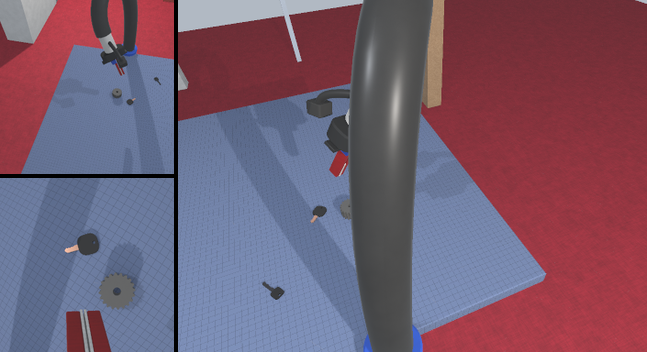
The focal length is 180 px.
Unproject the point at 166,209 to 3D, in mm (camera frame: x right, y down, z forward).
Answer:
(108, -75, 221)

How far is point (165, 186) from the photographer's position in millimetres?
221

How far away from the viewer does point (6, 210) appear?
266mm

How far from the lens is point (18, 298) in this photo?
259mm

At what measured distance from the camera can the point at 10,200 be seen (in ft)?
0.870

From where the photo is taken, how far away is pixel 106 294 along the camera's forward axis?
21.3 centimetres

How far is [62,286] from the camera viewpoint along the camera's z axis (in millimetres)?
245

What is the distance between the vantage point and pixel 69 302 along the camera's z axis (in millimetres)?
243

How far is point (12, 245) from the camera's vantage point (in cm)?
26.2

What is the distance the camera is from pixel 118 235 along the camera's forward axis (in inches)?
9.15
